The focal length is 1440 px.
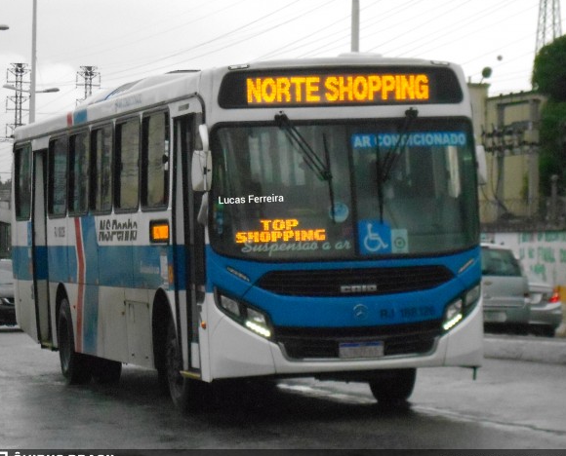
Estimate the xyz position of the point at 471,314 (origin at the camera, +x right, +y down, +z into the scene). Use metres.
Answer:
(1.62, 0.74, 12.35)

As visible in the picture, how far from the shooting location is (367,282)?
473 inches

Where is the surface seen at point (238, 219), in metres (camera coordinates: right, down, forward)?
(-0.37, -0.07, 11.98)

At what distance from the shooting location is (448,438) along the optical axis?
35.6ft

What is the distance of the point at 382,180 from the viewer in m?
12.1

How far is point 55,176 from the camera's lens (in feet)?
59.0

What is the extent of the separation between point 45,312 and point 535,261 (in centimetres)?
1188

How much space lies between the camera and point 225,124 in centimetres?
1211

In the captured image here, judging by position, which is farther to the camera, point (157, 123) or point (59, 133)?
point (59, 133)

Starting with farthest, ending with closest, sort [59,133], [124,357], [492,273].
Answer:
[492,273] > [59,133] > [124,357]

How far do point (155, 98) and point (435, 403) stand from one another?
3953 mm

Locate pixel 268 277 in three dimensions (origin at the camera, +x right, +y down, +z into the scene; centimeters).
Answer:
(-12, 41, 1190)

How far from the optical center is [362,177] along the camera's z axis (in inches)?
477

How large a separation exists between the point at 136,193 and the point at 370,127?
3.13 metres

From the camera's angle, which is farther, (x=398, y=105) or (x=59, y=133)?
(x=59, y=133)

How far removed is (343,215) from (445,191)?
916 millimetres

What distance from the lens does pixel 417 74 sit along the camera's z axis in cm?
1257

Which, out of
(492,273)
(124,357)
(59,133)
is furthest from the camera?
(492,273)

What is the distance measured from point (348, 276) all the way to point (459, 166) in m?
1.39

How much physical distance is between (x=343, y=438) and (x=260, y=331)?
127 centimetres

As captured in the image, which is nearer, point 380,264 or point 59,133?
point 380,264

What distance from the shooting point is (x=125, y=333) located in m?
15.0

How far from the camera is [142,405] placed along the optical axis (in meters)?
14.4
